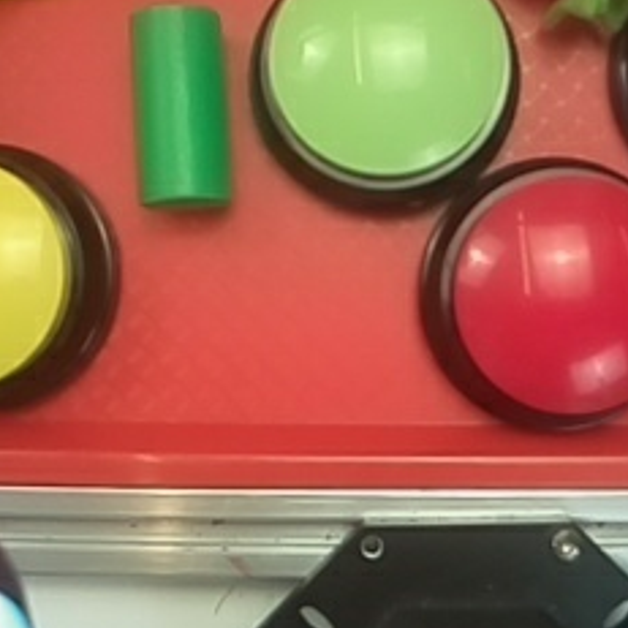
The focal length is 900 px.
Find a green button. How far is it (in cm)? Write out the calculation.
Pixel: (387, 53)
Endpoints: (265, 63), (512, 63)
Apparent size = 512 − 265 = 247 px
Actual size ≈ 7.7 cm
Distance = focal length × actual size / apparent size = 900 × 7.7 / 247 = 28.1 cm
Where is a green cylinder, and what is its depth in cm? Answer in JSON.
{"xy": [175, 39], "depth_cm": 28.3}
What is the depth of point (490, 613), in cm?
26.4
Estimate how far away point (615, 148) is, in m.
0.308
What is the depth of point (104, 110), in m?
0.304
